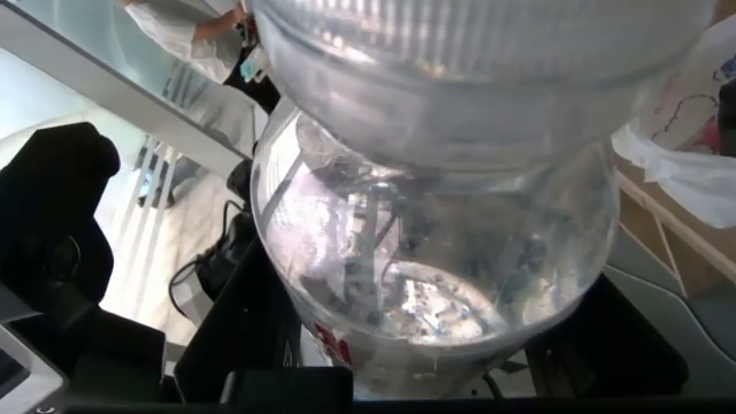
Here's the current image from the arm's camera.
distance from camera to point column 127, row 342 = 21.0 cm
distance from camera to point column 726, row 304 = 97.8 cm
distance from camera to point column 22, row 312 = 12.3 cm
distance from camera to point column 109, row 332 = 20.5 cm
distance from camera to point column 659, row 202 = 56.9 cm
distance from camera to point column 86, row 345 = 19.4 cm
